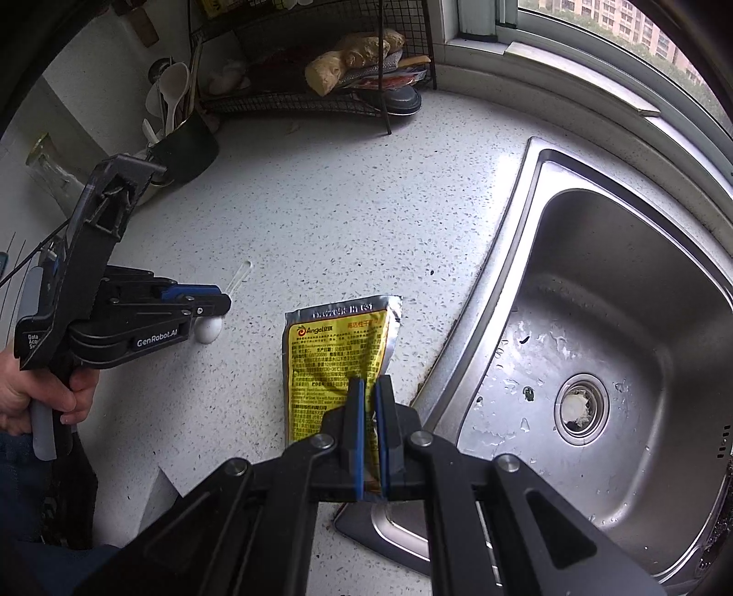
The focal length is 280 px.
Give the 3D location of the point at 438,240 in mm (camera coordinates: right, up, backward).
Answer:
(54, 55, -208)

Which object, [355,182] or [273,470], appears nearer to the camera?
[273,470]

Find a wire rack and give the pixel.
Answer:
(321, 92)

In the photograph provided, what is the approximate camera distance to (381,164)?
0.825ft

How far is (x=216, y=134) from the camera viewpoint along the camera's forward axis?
14.52 inches

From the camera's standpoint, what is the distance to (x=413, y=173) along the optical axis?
0.24 metres

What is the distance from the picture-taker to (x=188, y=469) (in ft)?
0.56

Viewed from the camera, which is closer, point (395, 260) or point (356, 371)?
point (356, 371)

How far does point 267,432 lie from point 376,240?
0.17 m

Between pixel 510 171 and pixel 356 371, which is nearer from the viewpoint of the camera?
pixel 356 371

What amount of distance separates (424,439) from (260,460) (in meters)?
0.15

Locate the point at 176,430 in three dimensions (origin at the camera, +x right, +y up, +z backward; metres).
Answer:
(-0.169, -0.105, -0.187)

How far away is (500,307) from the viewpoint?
0.602 feet

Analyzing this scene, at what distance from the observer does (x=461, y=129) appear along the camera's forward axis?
257 millimetres

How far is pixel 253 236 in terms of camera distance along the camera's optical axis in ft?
0.81

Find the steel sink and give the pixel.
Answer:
[527,193]

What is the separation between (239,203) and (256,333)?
162 millimetres

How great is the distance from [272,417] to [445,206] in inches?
8.42

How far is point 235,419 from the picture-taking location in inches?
7.20
